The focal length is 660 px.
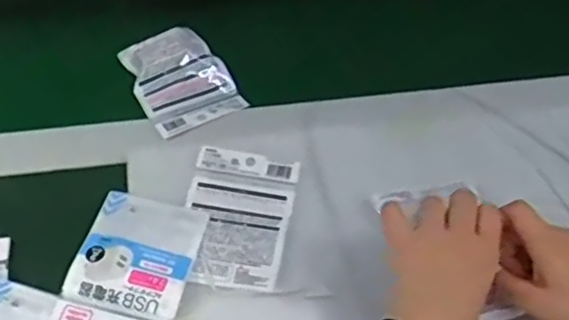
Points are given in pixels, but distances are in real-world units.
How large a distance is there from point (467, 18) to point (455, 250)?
0.885m

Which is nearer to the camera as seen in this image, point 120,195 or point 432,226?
point 432,226

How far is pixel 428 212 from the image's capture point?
0.495 metres

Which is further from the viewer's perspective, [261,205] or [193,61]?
[193,61]

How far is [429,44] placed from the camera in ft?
4.572

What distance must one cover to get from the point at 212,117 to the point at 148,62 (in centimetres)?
9.4

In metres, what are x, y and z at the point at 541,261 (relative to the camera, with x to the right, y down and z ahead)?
(0.195, 0.079, 0.513)

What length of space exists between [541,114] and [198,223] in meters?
0.348

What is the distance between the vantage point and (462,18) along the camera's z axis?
128.2 centimetres

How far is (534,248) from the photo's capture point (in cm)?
51.5

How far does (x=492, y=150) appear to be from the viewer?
678 mm

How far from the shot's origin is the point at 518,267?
53.9cm

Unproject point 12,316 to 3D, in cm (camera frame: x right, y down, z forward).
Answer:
(-22.4, 12.8, 52.3)

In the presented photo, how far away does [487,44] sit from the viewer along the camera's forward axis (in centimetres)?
130.4

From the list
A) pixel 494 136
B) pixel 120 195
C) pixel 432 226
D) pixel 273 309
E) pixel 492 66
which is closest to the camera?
pixel 432 226

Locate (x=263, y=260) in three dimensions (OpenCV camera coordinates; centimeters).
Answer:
(-1.8, 8.7, 56.5)

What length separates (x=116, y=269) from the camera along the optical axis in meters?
0.548

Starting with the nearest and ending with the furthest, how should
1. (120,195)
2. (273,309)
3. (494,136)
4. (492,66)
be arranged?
1. (273,309)
2. (120,195)
3. (494,136)
4. (492,66)

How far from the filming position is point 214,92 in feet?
2.263

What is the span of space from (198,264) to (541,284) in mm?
275

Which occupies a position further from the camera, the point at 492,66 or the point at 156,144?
the point at 492,66

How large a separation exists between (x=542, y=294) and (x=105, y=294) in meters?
0.346

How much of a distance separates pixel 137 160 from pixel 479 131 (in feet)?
1.108
